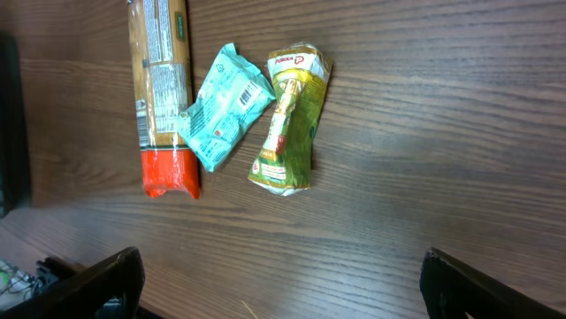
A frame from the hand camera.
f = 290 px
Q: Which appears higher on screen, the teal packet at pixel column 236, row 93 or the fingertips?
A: The teal packet at pixel column 236, row 93
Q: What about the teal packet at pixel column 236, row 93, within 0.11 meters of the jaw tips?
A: No
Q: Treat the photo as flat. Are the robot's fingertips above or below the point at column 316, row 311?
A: Above
